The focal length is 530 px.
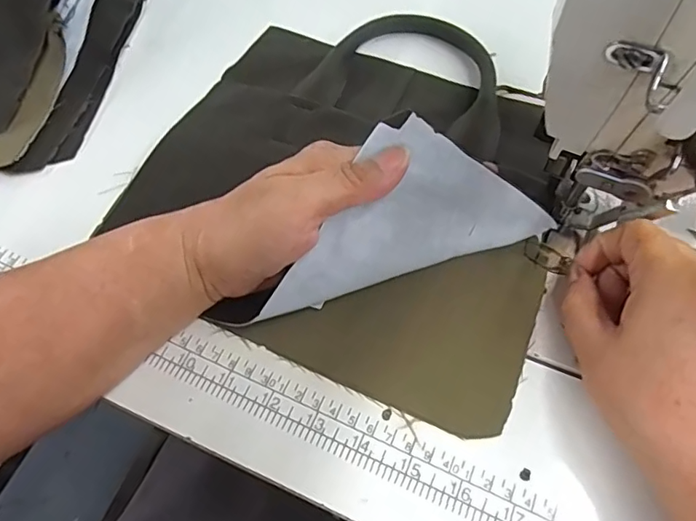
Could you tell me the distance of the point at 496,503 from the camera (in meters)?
0.25

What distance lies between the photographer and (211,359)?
0.28 metres

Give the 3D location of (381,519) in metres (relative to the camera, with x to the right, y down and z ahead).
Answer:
(0.015, 0.118, 0.244)

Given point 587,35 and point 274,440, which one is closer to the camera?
point 587,35

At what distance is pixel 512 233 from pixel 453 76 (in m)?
0.14

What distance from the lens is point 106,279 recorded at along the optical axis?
0.23 meters

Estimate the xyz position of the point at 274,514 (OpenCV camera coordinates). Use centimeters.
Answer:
(-5.5, 19.2, 40.7)

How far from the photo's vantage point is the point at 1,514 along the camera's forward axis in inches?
36.21

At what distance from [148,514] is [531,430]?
0.999 ft

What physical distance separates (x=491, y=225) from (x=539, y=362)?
0.08m

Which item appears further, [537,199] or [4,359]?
[537,199]

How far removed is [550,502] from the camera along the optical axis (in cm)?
24.6

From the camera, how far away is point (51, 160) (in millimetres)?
345

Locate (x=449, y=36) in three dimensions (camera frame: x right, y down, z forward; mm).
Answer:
(73, -161, 376)

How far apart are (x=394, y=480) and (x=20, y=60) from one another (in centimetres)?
35.6

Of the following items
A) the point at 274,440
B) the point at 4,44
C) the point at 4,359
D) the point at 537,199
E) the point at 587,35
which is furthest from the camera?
the point at 4,44

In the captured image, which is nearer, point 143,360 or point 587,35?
point 587,35

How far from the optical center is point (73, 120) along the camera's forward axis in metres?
0.36

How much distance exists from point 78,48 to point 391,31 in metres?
0.22

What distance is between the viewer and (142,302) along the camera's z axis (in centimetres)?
24.2

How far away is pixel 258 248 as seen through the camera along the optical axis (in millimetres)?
237

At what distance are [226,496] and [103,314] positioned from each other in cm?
22.2

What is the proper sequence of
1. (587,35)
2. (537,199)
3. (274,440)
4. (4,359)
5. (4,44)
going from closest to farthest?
1. (587,35)
2. (4,359)
3. (274,440)
4. (537,199)
5. (4,44)
